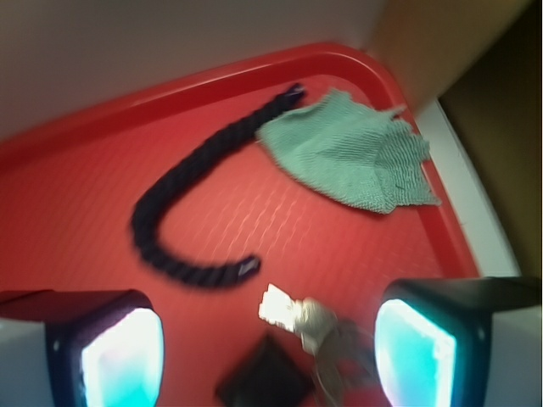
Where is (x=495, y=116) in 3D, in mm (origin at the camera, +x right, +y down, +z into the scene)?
(169, -65, 183)

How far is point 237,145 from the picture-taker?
204 millimetres

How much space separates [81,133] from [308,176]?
0.565ft

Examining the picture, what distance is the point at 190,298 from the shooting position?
0.610ft

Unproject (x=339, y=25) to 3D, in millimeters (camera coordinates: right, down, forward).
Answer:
(62, -138, 203)

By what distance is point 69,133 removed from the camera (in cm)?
20.2

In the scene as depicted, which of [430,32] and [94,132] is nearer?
[430,32]

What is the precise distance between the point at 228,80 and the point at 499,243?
0.243 meters

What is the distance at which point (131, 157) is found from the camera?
208mm

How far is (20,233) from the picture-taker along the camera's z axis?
0.643ft

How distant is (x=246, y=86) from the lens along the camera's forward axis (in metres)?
0.216

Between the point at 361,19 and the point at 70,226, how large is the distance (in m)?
0.263

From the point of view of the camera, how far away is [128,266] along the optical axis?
7.50 inches

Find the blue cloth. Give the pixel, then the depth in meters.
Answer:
(354, 153), 0.193 meters

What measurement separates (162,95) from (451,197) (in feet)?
0.765

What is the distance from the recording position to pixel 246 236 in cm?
19.4
